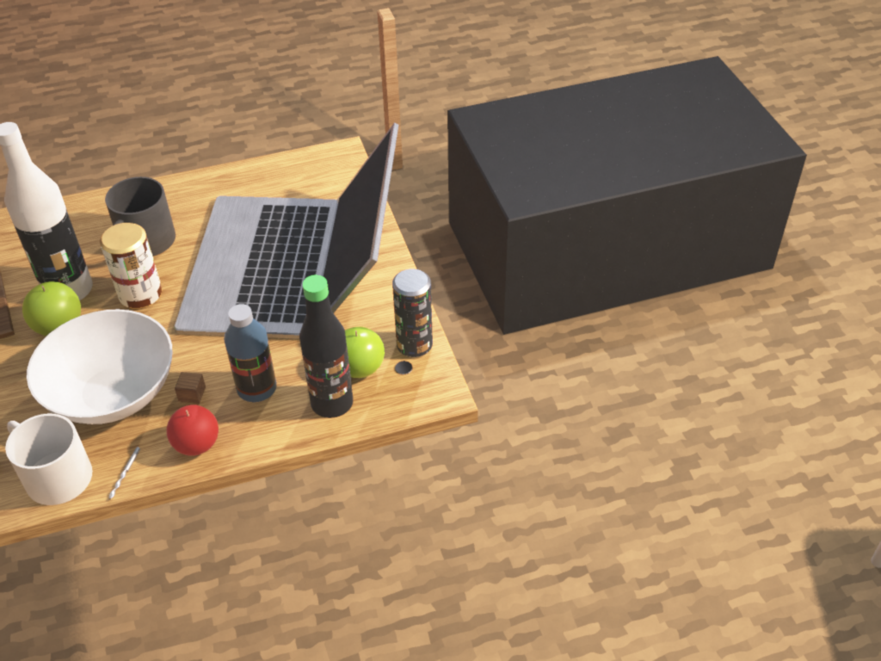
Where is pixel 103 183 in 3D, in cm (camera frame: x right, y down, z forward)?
(-101.0, -44.0, 316.2)

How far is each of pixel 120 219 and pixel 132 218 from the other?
2.0cm

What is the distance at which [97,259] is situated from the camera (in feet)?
5.52

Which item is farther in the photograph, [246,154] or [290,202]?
[246,154]

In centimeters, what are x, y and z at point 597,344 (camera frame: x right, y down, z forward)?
(40.0, 3.6, 268.9)

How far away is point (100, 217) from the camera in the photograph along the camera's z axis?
175.2 centimetres

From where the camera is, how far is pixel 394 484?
7.901 ft

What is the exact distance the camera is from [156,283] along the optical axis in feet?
5.24

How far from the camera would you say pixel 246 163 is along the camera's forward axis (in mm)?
1844

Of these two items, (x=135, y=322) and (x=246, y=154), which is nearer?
(x=135, y=322)

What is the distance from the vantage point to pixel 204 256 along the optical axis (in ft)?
5.46

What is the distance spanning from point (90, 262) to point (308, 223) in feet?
1.15

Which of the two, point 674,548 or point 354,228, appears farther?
point 674,548

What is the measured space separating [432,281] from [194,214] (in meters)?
1.17

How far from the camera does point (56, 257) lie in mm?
1546

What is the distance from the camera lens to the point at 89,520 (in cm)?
137.4

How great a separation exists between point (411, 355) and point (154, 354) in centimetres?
36.8

